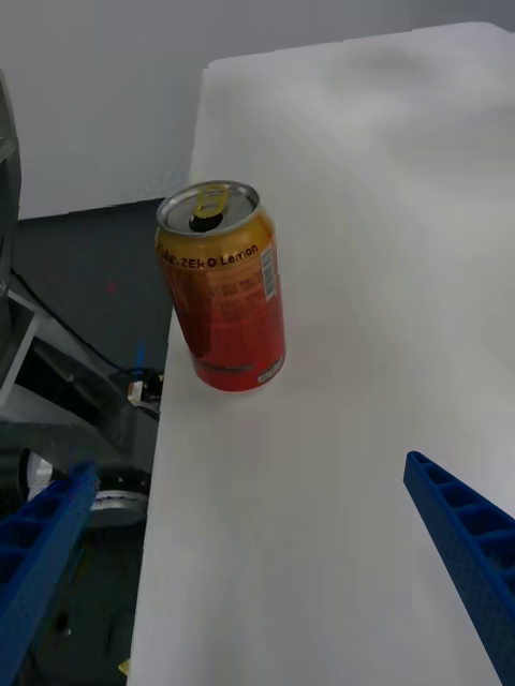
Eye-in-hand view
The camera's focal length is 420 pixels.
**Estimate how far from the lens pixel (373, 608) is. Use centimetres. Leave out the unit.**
18.8

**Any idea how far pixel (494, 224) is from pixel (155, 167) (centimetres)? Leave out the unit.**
187.9

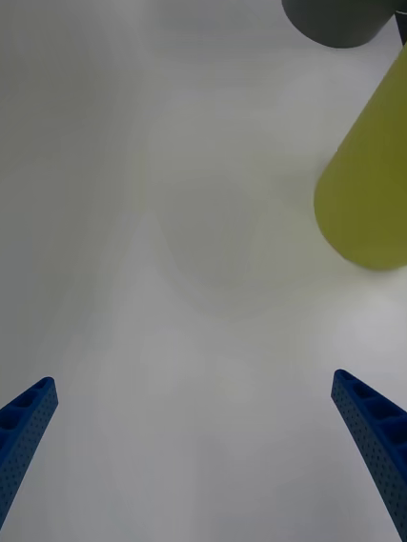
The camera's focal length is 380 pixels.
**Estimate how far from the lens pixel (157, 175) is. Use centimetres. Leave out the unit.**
45.1

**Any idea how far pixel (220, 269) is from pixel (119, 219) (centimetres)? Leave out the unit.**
12.9

